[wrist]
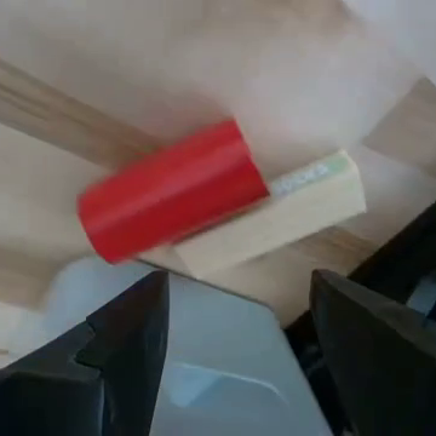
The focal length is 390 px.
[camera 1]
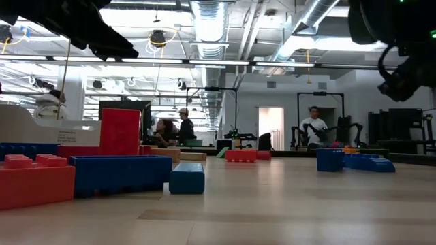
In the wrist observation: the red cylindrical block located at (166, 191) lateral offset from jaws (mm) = left by 25
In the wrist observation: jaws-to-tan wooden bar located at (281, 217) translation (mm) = right by 18 / up by 1 / forward by 53
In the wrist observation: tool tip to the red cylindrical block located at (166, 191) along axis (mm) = 27
